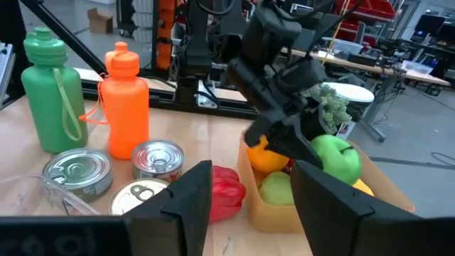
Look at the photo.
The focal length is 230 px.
Hauling the green pear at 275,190 over to the bottle at 51,80, which side of the green pear is the trailing side, right or left?
right
Scanning the image from right to left, would you reach the green pear before or after the gripper?
before
In which direction, right or left, would the bottle at 51,80 travel across the frame if it were taken away from the middle?
left
